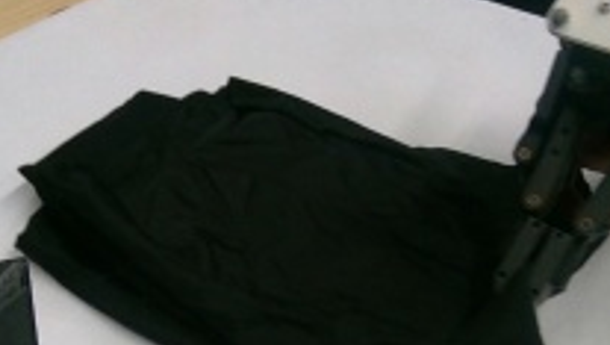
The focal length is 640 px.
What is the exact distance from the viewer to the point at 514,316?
278 millimetres

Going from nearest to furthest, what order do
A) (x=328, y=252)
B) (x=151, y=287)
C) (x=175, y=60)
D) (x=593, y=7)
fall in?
(x=593, y=7) → (x=151, y=287) → (x=328, y=252) → (x=175, y=60)

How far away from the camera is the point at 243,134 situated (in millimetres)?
389

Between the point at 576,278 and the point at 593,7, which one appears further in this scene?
the point at 576,278

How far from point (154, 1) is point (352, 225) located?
0.301 m

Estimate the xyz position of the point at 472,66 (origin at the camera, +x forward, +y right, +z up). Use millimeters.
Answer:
(516, 131, 82)

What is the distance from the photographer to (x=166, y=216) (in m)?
0.318

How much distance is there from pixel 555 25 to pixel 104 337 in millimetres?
224

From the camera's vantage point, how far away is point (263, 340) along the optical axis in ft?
0.893

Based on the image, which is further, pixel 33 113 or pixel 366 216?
pixel 33 113

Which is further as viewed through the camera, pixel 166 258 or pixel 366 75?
pixel 366 75

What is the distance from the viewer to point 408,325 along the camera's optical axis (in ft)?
0.954

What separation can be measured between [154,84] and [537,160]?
0.861 ft

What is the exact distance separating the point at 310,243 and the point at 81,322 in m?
0.118

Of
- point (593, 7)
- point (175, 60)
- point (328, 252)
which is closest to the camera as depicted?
point (593, 7)

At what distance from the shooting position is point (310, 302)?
29.6 centimetres

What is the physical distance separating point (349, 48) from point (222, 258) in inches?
10.38

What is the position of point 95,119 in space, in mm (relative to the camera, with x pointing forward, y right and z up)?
(405, -132, 33)

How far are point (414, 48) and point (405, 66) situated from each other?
3.2cm

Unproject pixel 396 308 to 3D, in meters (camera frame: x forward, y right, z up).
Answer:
(0.299, 0.043, -0.064)

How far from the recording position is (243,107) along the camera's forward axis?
16.23 inches

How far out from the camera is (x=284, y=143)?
0.389 meters

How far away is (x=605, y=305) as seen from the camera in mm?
330
